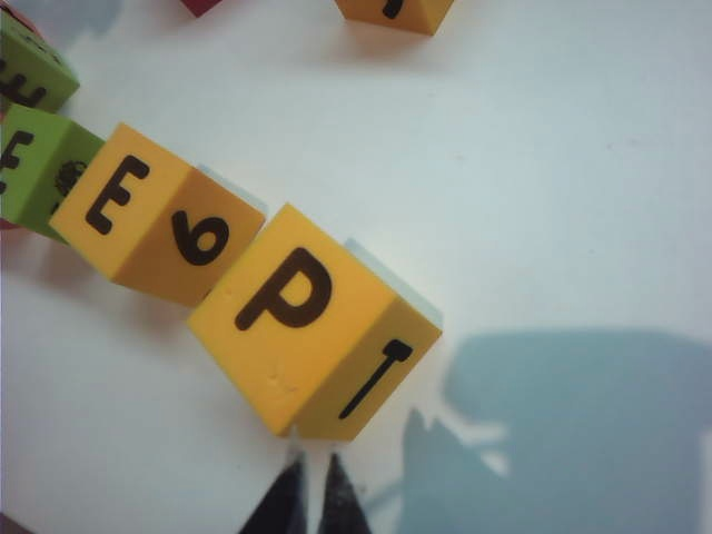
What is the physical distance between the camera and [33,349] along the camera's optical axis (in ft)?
0.838

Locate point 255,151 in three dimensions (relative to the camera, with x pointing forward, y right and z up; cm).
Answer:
(23.9, -5.1, 5.4)

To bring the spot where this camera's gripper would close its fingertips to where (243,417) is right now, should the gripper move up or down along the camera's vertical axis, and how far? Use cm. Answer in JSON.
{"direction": "down", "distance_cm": 2.2}

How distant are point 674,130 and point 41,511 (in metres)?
0.293

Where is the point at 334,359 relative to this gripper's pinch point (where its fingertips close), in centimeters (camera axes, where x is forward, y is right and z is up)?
(4.0, 0.1, 1.2)

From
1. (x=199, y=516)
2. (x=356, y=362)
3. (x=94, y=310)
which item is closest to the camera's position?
(x=356, y=362)

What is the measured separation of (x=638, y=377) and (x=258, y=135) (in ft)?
0.611

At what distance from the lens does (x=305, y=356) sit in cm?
13.9

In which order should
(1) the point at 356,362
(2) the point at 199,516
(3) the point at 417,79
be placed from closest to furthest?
(1) the point at 356,362 < (2) the point at 199,516 < (3) the point at 417,79

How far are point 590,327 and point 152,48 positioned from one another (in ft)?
0.916

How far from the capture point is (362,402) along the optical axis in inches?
6.37

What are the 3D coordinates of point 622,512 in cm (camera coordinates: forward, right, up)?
(14.1, 7.2, -6.9)

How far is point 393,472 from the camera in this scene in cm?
16.9

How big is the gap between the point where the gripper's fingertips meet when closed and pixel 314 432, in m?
0.056

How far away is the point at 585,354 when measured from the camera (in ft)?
0.517

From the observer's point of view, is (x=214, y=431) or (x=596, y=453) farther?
(x=214, y=431)

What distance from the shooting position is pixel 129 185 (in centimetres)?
19.0

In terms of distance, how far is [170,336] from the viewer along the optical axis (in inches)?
8.82

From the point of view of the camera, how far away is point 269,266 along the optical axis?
154 millimetres

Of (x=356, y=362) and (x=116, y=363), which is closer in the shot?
(x=356, y=362)

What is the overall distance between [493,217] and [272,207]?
9.7cm

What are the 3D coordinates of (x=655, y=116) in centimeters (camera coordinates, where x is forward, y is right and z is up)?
(17.2, 9.9, 5.1)

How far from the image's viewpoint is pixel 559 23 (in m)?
0.198

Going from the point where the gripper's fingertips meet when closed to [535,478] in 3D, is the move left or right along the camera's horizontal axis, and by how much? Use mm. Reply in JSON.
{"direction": "right", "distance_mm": 61}

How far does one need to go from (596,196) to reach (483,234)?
3.9cm

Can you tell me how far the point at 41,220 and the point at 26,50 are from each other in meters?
0.128

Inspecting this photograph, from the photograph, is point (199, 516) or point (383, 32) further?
point (383, 32)
